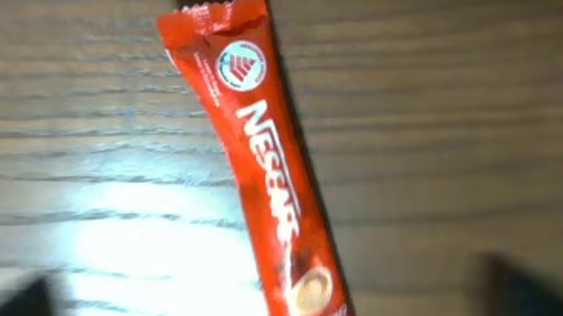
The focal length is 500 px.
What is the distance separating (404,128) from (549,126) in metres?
0.051

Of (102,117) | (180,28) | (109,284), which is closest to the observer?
(180,28)

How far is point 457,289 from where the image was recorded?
195 millimetres

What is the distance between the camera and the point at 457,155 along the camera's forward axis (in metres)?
0.176

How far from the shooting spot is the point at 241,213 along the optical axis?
17.7 cm

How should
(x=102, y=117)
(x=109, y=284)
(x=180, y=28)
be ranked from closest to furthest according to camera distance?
1. (x=180, y=28)
2. (x=102, y=117)
3. (x=109, y=284)

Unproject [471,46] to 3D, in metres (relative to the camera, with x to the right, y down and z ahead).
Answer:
(0.062, -0.036, 0.163)

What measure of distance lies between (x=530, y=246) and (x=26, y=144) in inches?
7.20

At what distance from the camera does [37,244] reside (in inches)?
6.90

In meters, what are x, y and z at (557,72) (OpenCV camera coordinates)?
(0.092, -0.029, 0.168)

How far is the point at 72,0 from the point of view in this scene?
0.147m

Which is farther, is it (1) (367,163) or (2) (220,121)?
(1) (367,163)

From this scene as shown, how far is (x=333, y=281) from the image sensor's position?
182mm

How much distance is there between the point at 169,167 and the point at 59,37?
0.055m

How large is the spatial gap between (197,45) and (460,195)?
0.107m

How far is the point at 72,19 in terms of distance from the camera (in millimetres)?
149

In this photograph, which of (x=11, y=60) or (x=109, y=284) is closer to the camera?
(x=11, y=60)

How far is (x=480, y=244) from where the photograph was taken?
0.620 ft

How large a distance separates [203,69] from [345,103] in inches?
1.98

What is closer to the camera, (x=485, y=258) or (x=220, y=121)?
(x=220, y=121)

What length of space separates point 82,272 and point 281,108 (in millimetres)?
96

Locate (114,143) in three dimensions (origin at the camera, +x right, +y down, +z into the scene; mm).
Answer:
(-56, -5, 164)

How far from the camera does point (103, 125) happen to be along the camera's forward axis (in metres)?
0.162
